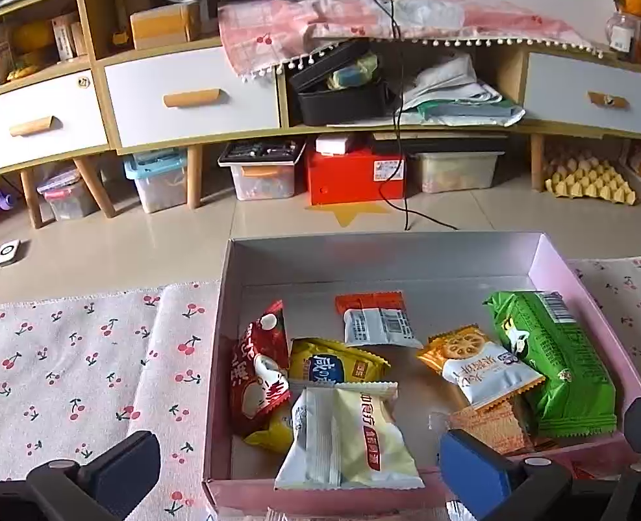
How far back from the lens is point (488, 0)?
1073 millimeters
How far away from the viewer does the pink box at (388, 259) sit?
369 millimeters
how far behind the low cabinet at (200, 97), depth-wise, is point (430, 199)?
185 millimeters
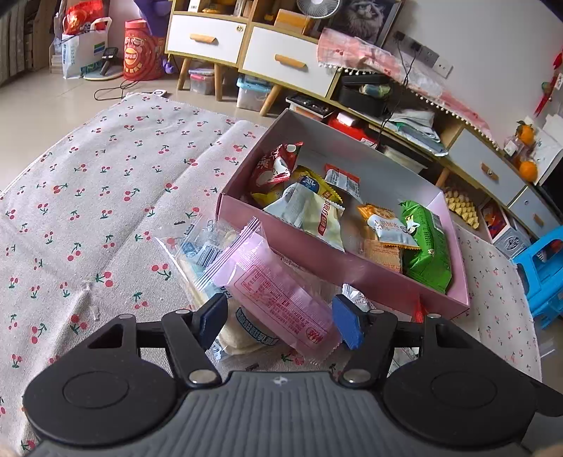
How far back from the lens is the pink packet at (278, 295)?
149 millimeters
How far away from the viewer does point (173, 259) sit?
179 millimeters
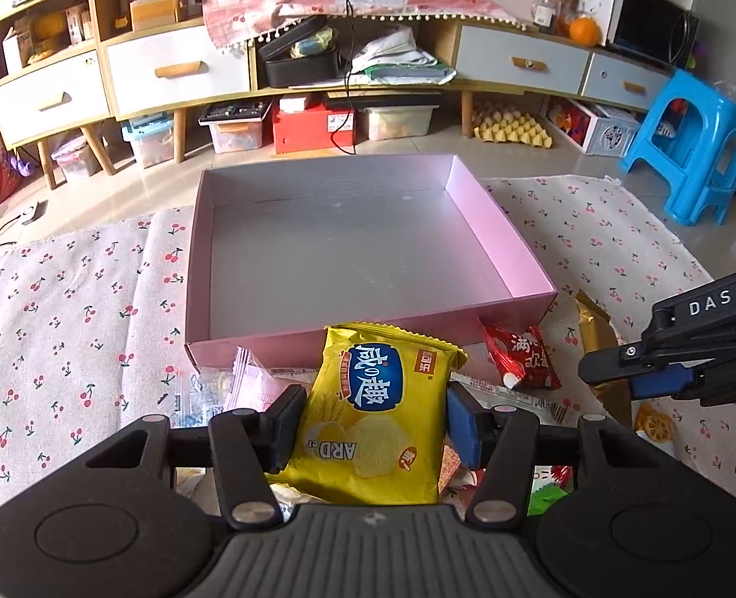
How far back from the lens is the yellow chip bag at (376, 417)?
128 millimeters
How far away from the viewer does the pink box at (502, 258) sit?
337 millimeters
